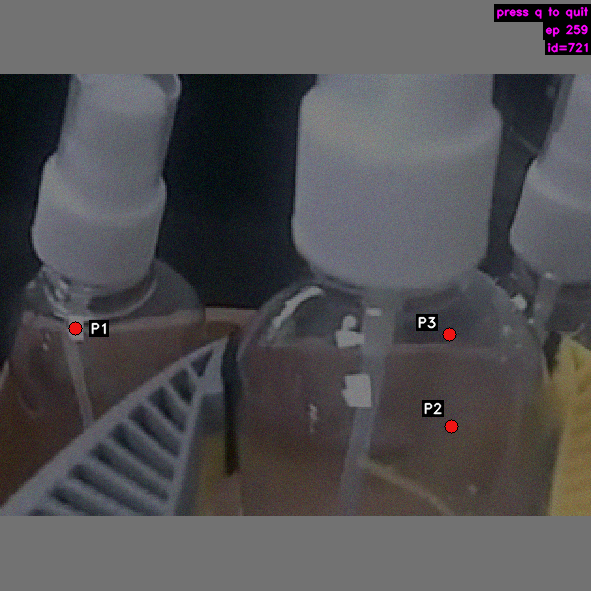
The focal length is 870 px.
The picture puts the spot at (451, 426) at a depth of 4.3 inches.
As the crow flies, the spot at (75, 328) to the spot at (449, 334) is 3.7 inches.
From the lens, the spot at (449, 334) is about 4.3 inches away.
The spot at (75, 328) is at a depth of 7.0 inches.
